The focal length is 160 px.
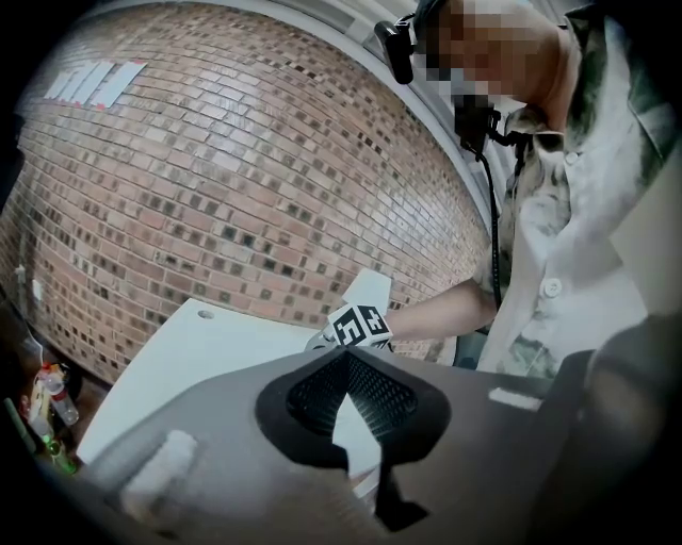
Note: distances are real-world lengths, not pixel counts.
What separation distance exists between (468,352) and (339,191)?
165.0 centimetres

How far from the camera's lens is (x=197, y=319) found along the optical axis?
389 mm

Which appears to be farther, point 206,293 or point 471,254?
point 471,254

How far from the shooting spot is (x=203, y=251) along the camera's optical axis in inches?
18.97

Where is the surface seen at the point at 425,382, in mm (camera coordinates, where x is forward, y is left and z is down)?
(62, -39, 54)

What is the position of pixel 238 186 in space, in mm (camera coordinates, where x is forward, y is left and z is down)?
(504, 392, -311)

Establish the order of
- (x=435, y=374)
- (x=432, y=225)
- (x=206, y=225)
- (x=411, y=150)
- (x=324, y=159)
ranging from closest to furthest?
(x=435, y=374), (x=206, y=225), (x=324, y=159), (x=411, y=150), (x=432, y=225)

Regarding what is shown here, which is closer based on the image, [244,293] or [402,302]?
[244,293]

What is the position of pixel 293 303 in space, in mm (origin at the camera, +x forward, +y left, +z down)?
(681, 215, 153)

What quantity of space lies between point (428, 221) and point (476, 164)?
3.845 ft

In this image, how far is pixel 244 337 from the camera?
440 millimetres

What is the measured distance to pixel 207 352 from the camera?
29.8cm

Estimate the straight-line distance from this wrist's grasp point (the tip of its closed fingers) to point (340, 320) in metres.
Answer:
0.130

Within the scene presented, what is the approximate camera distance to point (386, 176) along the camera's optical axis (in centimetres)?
81.8

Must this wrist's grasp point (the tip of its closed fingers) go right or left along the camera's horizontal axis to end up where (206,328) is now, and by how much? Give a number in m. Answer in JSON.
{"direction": "left", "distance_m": 0.414}

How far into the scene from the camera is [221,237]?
1.666 feet

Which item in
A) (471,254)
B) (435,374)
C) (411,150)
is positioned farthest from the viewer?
(471,254)

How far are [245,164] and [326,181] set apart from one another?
34.4 cm

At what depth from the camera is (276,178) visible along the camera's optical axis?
56.4cm

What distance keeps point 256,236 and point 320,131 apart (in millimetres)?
562

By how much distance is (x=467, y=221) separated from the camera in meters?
1.409

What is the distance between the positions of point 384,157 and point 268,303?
97.4cm

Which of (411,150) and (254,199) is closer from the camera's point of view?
(254,199)

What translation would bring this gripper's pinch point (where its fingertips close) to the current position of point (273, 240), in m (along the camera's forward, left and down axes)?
(0.492, 0.282, -0.169)

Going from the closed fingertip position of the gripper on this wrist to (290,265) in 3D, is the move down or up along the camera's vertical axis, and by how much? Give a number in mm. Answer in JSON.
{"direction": "up", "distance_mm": 68}

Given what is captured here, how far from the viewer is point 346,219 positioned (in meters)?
0.743

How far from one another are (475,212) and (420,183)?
3.865 ft
